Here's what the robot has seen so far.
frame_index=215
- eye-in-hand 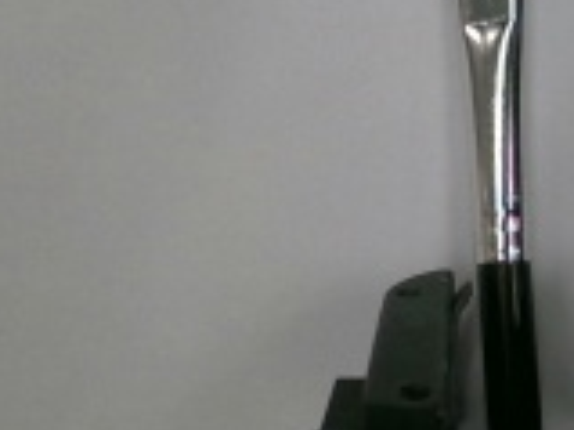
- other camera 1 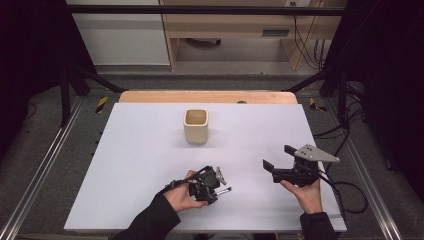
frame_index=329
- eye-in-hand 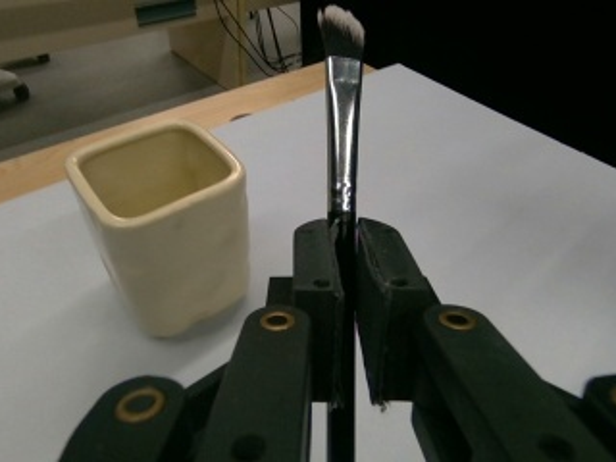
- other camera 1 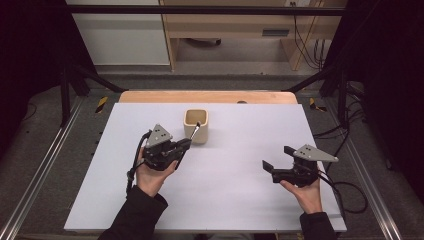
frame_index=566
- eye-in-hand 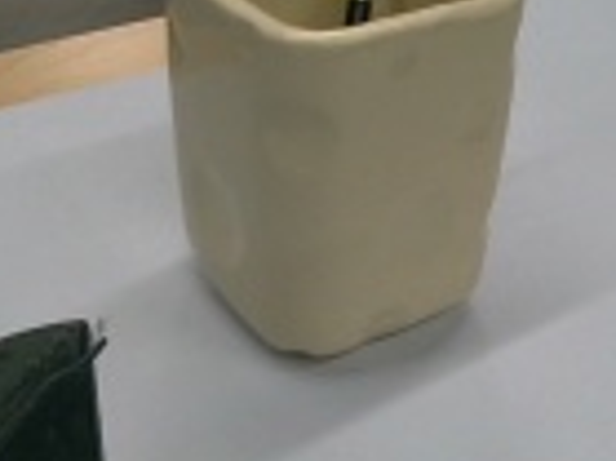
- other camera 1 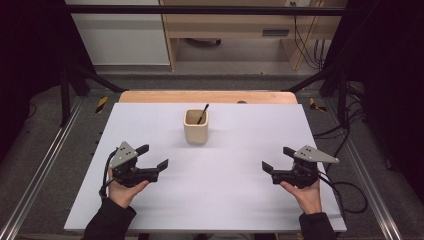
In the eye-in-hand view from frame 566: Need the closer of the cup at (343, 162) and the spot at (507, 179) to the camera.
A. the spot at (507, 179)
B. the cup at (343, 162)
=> B. the cup at (343, 162)
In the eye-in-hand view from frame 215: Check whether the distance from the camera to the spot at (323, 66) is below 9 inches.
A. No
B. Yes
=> B. Yes
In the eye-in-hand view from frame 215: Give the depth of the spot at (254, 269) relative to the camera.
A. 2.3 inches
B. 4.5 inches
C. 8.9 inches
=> B. 4.5 inches
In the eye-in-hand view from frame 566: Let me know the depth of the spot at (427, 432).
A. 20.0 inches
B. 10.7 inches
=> B. 10.7 inches
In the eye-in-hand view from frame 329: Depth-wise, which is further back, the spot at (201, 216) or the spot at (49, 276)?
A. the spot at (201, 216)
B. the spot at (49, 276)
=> B. the spot at (49, 276)
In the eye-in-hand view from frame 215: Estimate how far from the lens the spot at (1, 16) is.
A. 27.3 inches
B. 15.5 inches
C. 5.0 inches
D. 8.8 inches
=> C. 5.0 inches
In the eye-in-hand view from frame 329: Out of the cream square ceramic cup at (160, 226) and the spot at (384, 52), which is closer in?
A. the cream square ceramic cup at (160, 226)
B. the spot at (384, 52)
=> A. the cream square ceramic cup at (160, 226)
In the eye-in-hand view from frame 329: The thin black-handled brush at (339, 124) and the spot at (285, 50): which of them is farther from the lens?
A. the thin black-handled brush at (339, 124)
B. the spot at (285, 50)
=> B. the spot at (285, 50)
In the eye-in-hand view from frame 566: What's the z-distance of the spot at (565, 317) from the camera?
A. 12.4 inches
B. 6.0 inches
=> A. 12.4 inches
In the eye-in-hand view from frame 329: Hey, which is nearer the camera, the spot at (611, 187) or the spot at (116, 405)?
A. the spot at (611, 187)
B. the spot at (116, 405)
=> B. the spot at (116, 405)
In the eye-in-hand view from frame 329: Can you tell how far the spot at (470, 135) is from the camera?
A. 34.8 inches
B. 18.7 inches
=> B. 18.7 inches
